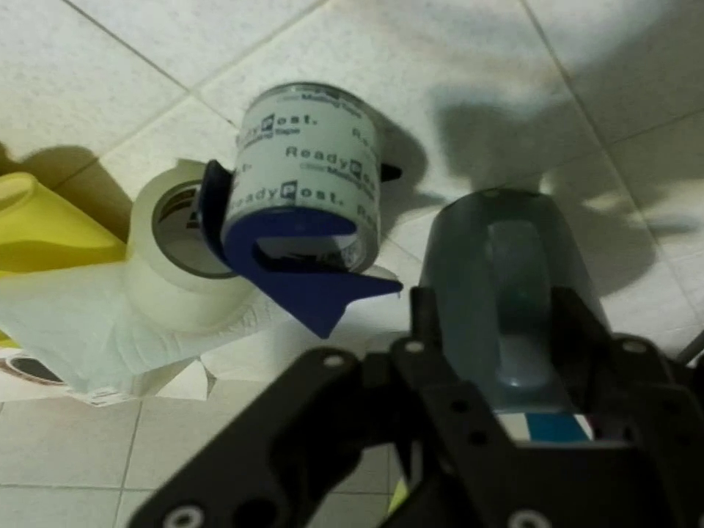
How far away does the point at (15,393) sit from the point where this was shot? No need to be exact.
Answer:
18 in
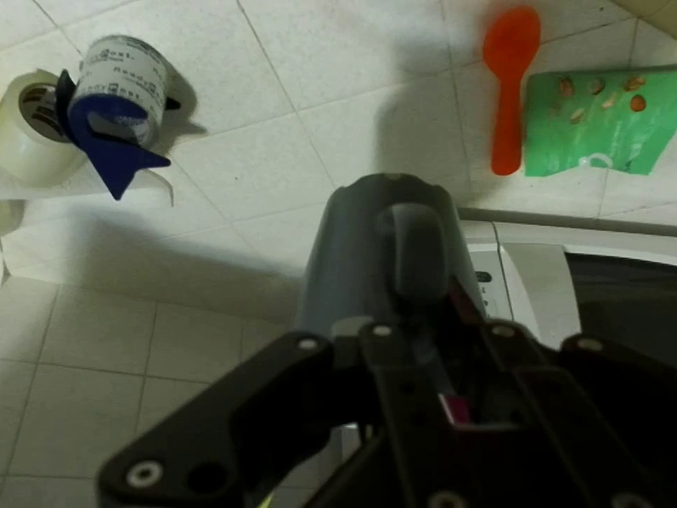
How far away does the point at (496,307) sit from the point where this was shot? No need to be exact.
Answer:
16 in
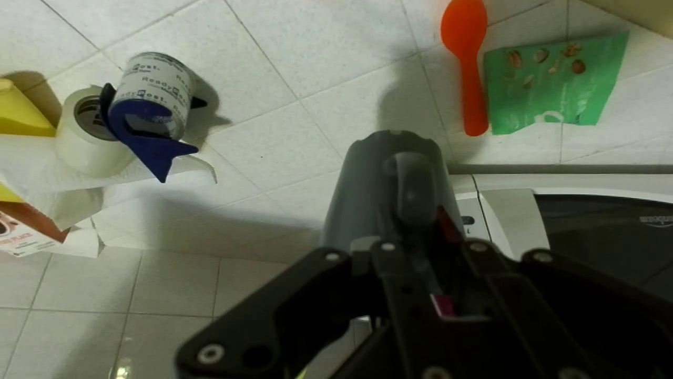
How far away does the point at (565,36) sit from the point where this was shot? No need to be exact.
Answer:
12 in
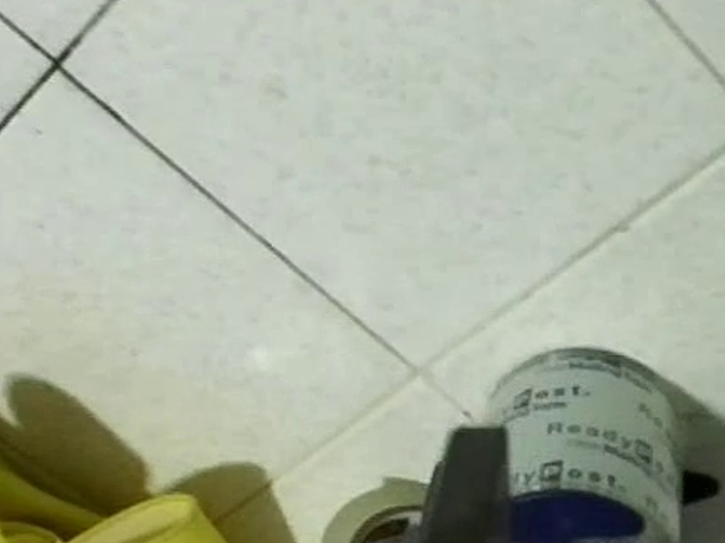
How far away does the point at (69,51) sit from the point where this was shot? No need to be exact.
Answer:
11 in
